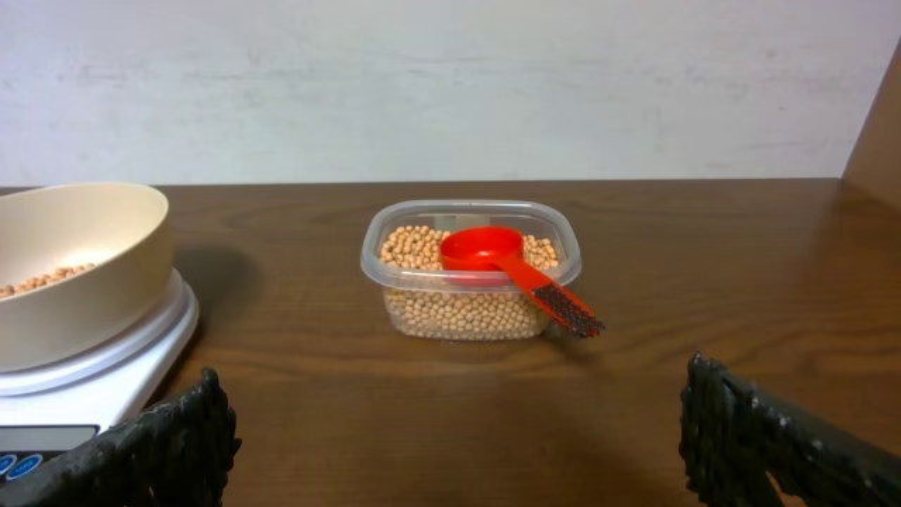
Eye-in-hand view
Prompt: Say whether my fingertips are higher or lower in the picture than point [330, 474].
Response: Higher.

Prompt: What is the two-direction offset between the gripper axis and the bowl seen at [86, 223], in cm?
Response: Left by 28.9 centimetres and down by 5.9 centimetres.

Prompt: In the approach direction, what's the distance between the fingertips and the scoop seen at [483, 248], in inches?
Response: 9.9 inches.

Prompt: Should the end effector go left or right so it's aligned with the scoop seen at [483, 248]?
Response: Right.

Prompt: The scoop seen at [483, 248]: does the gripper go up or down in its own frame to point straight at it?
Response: Down.

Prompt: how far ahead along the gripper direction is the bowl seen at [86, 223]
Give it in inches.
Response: 10.4 inches.

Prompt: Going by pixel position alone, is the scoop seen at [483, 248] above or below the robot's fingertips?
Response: Above.

